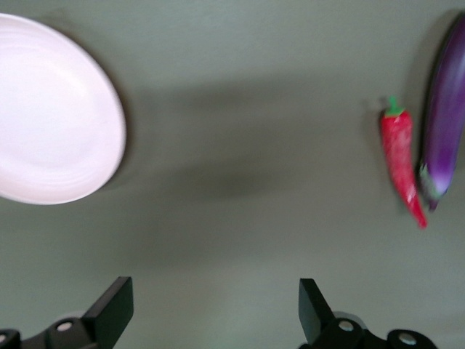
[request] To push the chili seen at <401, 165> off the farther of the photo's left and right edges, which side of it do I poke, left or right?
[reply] right
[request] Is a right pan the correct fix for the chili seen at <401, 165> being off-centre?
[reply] yes
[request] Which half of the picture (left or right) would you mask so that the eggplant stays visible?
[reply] left
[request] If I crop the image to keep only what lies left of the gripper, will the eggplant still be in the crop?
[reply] no
